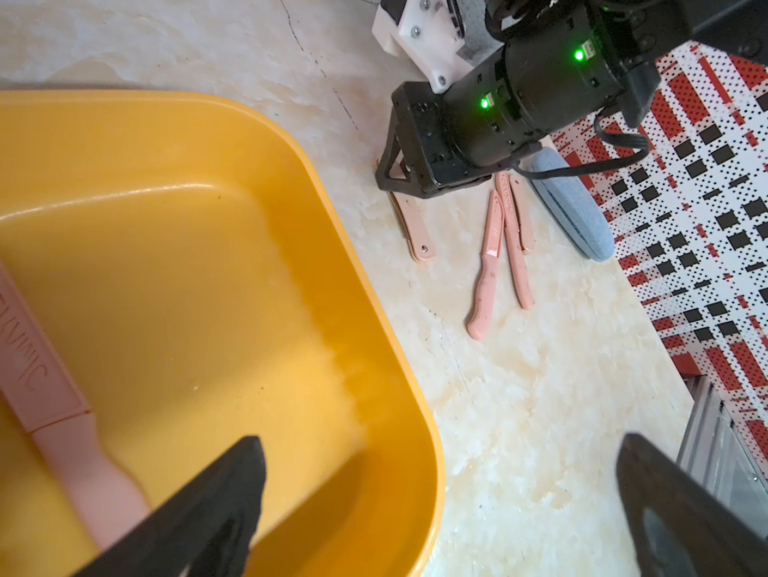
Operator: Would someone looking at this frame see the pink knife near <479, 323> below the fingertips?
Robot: no
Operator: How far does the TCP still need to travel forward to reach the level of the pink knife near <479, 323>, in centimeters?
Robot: approx. 19.6 centimeters
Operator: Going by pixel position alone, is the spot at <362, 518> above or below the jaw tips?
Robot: below
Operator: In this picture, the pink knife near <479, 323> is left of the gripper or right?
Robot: right
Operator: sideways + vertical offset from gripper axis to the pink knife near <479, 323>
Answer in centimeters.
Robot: right 3.7 centimeters, then down 11.4 centimeters
